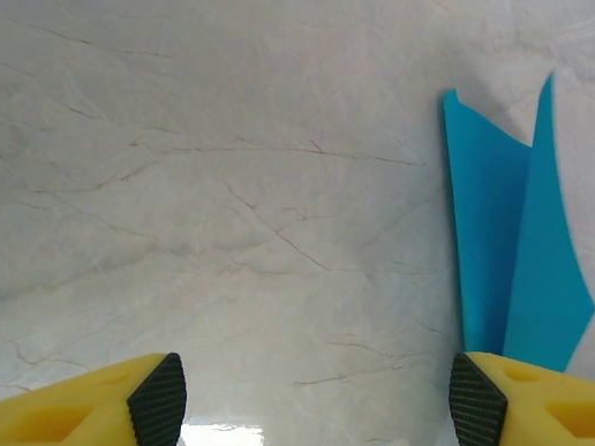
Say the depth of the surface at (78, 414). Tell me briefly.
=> About 2.9 inches from the camera.
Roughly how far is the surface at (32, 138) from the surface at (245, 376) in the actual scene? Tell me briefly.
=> Somewhere around 4.5 inches.
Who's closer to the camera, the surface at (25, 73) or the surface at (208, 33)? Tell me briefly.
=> The surface at (25, 73) is closer to the camera.
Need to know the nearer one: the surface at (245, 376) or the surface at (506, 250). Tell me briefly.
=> Looks like the surface at (245, 376).
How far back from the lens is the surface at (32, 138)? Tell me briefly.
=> 5.6 inches.
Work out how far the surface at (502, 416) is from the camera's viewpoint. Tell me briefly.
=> Approximately 2.8 inches.
